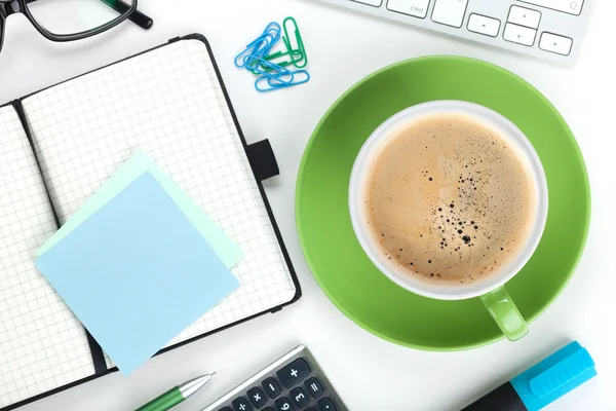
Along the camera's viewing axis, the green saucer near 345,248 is 19.8 inches out.
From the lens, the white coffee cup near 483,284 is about 18.7 inches away.
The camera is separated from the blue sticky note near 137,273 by 19.0 inches.
